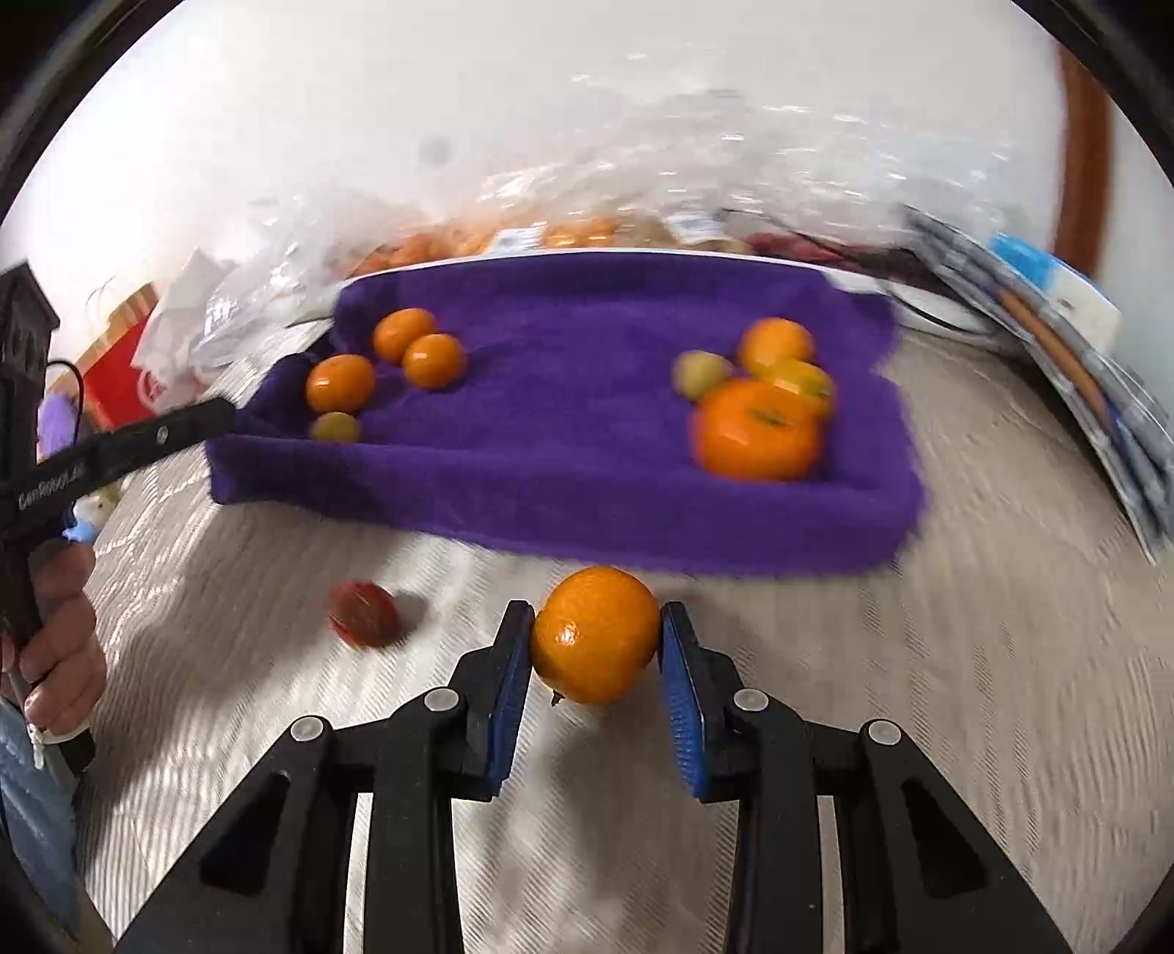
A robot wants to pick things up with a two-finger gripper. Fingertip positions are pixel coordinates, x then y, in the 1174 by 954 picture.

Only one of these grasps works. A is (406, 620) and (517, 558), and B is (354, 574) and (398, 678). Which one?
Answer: B

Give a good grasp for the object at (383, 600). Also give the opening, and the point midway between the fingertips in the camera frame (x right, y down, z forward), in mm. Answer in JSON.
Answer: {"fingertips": [[373, 579], [375, 675]], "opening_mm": 41, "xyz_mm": [-80, 45, 145]}

